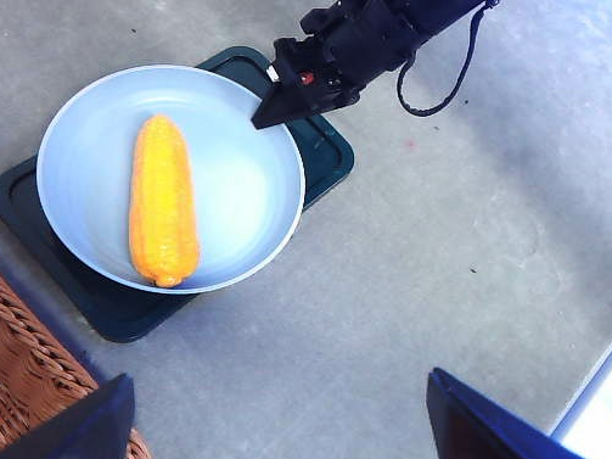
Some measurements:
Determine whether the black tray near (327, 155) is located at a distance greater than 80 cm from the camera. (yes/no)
no
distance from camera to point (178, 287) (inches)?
15.5 in
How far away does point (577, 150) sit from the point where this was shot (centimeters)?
59.7 cm
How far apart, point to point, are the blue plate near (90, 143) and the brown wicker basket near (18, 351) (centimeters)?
18.3 cm
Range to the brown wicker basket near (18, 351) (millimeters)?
322 mm
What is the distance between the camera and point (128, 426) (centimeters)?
11.6 cm
